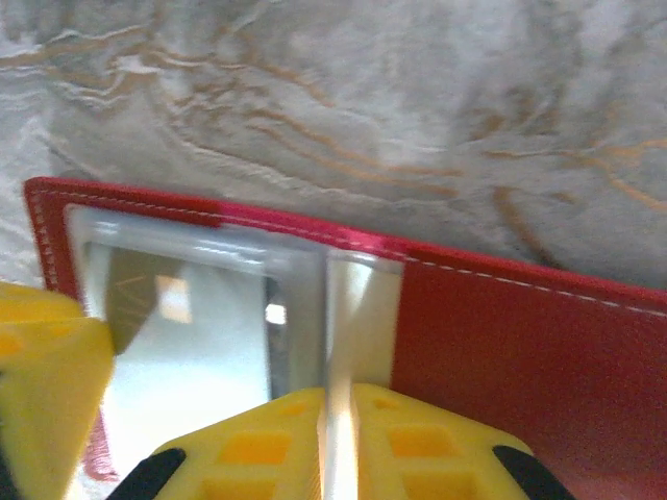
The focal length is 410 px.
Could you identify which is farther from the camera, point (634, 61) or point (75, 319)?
point (75, 319)

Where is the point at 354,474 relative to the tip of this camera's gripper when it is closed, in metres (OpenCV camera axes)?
(0.004, 0.019, 0.005)

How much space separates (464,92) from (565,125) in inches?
0.64

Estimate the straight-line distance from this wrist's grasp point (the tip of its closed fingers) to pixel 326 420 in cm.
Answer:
0.5

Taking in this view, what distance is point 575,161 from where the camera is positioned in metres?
0.063

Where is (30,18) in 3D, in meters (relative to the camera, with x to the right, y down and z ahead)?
(-0.068, -0.052, 0.090)

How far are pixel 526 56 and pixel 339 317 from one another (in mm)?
56

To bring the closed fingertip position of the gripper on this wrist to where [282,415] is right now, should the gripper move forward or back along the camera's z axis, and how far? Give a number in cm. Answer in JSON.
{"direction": "back", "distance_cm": 1.7}

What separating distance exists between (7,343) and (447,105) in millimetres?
93

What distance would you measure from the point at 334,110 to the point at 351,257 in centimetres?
2.7

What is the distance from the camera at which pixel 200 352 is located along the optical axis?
3.90 inches

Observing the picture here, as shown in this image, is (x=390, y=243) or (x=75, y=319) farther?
(x=75, y=319)

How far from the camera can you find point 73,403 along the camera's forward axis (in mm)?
84

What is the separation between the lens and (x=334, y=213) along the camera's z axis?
81 mm

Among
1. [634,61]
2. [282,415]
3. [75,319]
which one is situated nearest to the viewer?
[634,61]

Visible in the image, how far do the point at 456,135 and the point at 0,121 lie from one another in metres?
0.116

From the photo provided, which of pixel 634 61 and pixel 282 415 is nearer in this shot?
pixel 634 61

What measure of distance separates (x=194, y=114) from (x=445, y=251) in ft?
0.191

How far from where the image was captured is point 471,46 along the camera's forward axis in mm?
62

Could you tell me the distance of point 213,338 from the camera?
0.096 m

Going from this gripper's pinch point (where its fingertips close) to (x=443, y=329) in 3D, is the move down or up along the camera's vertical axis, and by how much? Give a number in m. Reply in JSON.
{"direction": "up", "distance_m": 0.020}

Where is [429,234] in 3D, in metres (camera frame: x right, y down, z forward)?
(0.018, -0.003, 0.076)

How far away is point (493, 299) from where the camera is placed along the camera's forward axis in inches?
2.82

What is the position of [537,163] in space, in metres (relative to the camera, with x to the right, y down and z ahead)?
(0.033, -0.014, 0.065)

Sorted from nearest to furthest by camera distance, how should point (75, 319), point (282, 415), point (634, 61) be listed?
point (634, 61)
point (282, 415)
point (75, 319)

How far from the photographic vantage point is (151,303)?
0.099m

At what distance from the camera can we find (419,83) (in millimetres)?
67
